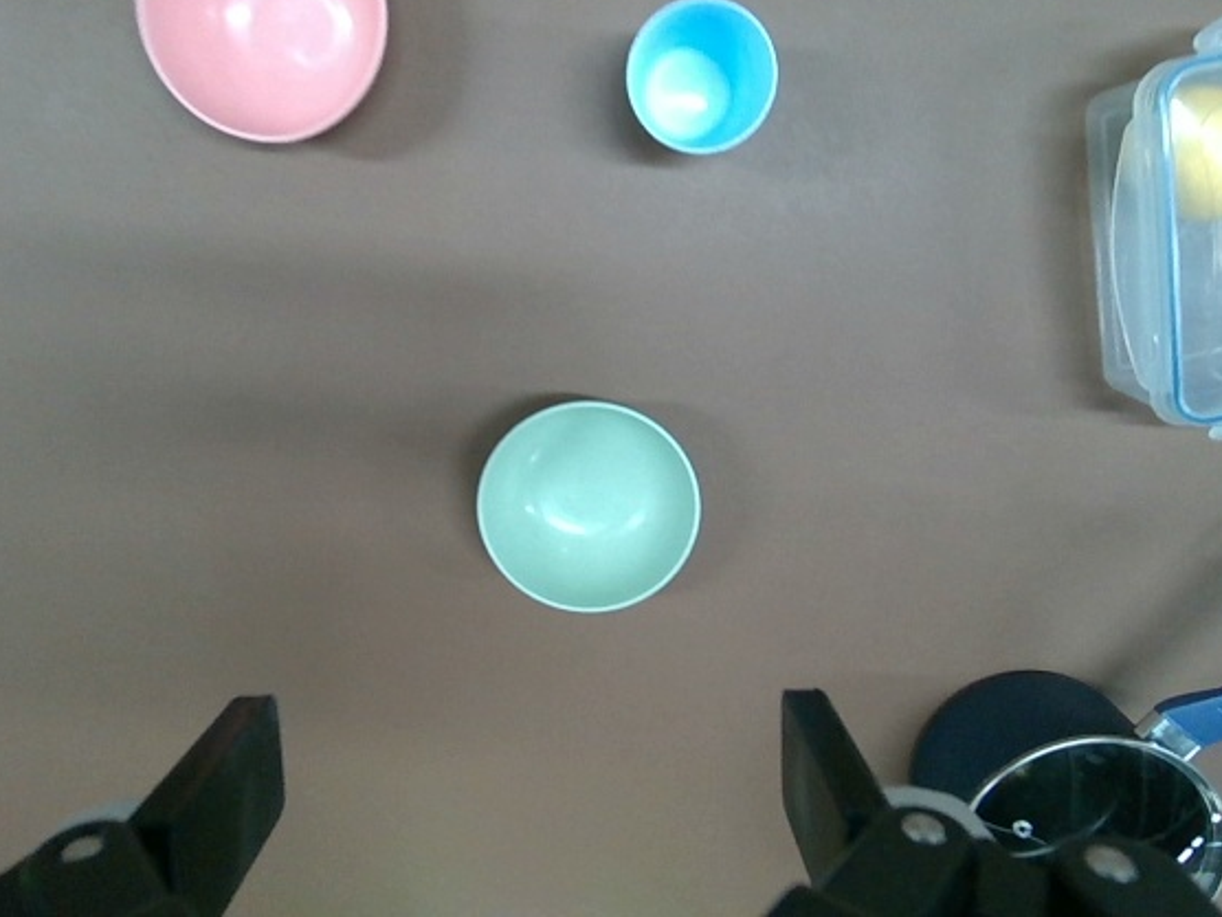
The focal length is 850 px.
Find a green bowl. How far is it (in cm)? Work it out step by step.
Pixel: (587, 493)
Endpoints: (512, 430), (664, 582)
Span in pixels = sqrt((664 - 512)^2 + (582 - 430)^2) = 215 px
True span: about 13.5 cm
Distance = focal length * true span / span in pixels = 850 * 13.5 / 215 = 53.4 cm
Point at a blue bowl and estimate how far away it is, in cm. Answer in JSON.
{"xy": [704, 71], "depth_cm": 50.3}
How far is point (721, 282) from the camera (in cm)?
53.5
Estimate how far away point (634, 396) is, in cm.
55.3
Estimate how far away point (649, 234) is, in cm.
53.0
